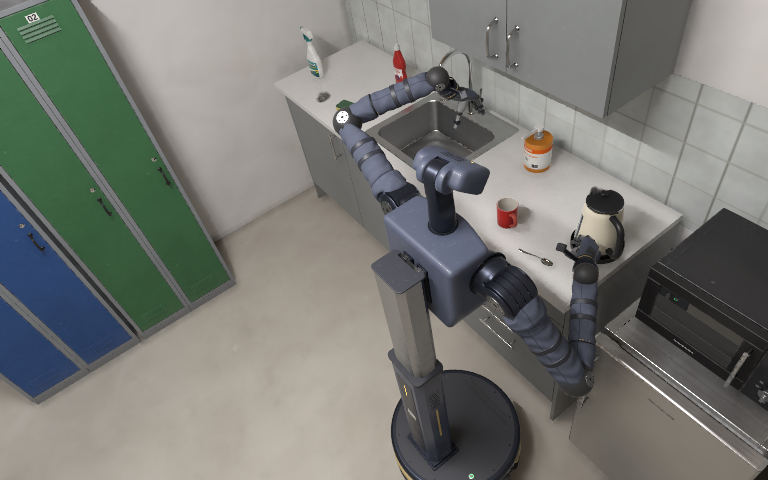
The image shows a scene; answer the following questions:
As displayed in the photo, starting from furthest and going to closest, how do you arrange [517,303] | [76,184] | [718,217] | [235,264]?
[235,264], [76,184], [718,217], [517,303]

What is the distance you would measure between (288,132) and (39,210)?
1.52 metres

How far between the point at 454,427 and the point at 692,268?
3.720ft

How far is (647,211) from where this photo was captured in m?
2.01

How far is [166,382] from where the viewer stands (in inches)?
114.39

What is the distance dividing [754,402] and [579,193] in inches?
36.02

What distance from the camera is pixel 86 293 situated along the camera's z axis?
8.963 feet

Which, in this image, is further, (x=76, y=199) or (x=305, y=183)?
(x=305, y=183)

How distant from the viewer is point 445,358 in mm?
2748

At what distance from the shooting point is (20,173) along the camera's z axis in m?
2.25

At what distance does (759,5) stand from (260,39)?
237.9cm

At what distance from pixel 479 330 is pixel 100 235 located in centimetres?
187.8

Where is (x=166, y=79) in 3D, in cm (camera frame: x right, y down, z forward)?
(-114.1, -84.2, 284.4)

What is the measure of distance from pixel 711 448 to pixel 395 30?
7.756 feet

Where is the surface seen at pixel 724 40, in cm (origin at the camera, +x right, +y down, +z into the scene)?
(96.1, -56.3, 153.1)

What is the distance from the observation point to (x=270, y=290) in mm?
3235

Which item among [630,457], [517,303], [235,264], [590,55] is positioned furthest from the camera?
[235,264]

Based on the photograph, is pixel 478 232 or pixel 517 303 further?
pixel 478 232

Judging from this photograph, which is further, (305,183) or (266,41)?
(305,183)

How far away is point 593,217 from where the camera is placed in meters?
1.78

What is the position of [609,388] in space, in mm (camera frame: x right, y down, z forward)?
(762, 502, 1832)

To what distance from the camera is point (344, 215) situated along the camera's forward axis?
3.58m

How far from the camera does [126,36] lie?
262.3 centimetres
